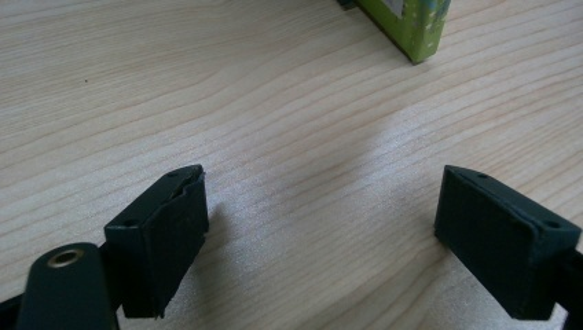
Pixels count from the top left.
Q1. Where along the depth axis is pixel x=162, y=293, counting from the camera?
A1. 6.7 cm

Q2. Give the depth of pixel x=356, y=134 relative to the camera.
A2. 12.1 cm

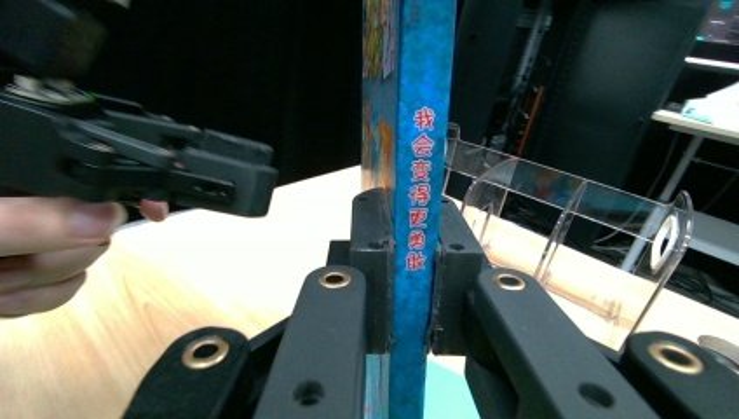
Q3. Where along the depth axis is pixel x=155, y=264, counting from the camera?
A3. 38.1 cm

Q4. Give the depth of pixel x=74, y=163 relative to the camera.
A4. 14.0 cm

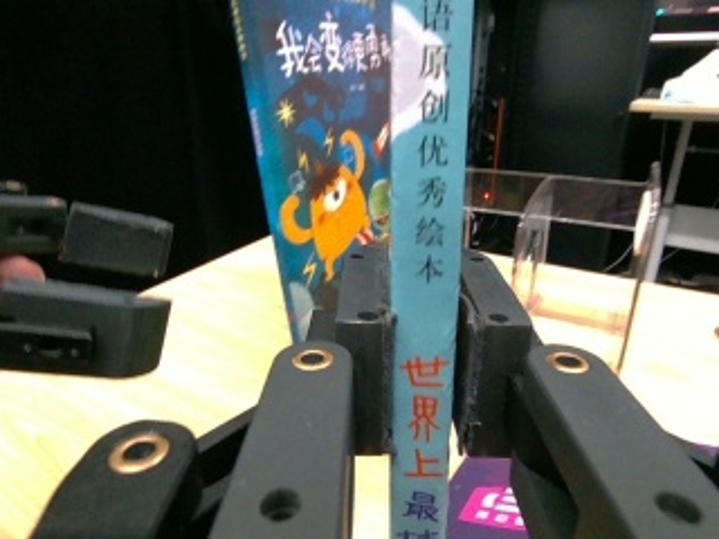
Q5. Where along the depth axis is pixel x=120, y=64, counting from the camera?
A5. 117.3 cm

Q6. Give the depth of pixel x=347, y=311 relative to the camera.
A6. 8.1 cm

